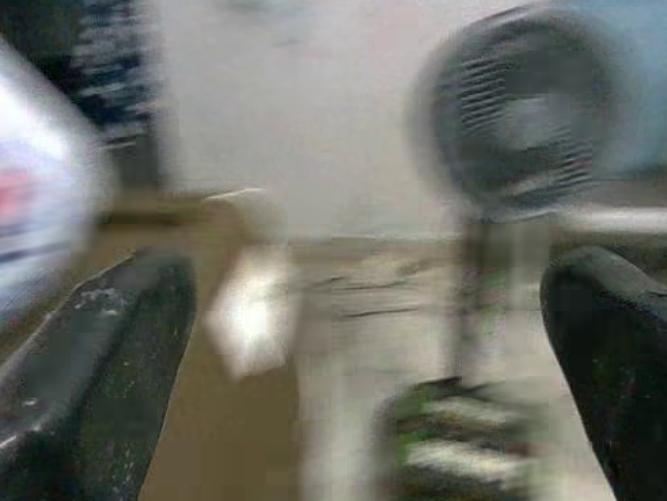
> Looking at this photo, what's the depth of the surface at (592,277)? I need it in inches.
~3.3 in.
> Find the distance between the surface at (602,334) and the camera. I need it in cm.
~8.1 cm.
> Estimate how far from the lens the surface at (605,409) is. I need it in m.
~0.080 m.
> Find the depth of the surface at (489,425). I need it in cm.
~90.0 cm.
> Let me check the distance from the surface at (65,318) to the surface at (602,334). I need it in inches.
~2.9 in.
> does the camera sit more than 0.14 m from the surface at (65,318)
No.
